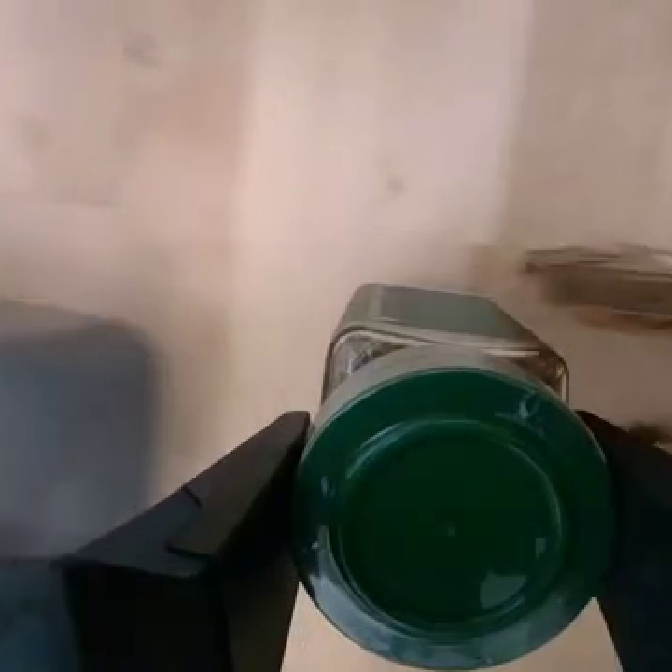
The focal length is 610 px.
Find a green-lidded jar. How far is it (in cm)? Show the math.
Pixel: (454, 490)
Edges: (300, 465), (612, 499)
Size in the image = √((612 − 300)² + (499 − 465)²) = 314 px
Actual size ≈ 4.0 cm
Distance from the camera = focal length × actual size / size in the image = 610 × 4.0 / 314 = 7.8 cm
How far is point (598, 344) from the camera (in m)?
0.210
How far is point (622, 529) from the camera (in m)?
0.081
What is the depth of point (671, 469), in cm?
8.0
